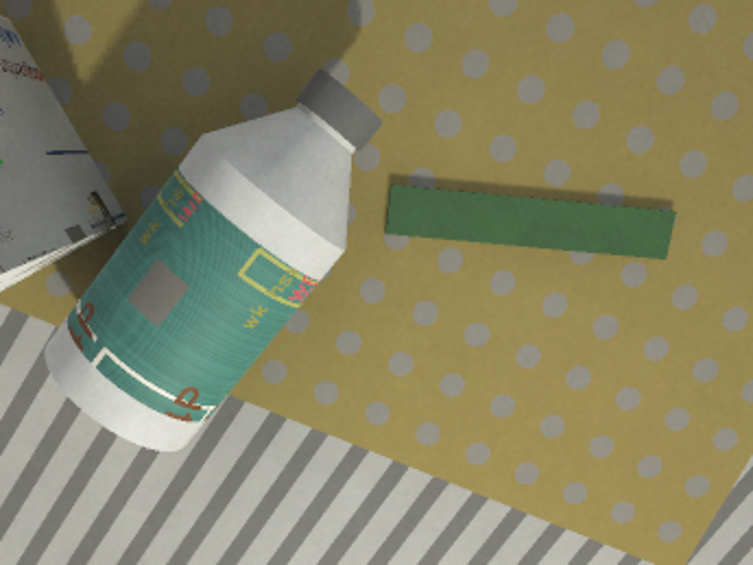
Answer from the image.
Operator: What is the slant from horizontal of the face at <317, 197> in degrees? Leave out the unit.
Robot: 44
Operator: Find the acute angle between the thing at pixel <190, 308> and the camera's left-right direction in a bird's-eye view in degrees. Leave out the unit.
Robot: 50
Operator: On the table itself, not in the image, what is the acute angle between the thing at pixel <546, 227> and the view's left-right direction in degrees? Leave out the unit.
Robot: 6
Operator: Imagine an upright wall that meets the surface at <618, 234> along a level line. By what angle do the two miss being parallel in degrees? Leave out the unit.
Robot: 90
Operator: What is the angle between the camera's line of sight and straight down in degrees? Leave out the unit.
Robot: 11
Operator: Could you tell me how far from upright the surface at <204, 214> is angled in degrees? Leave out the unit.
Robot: 64
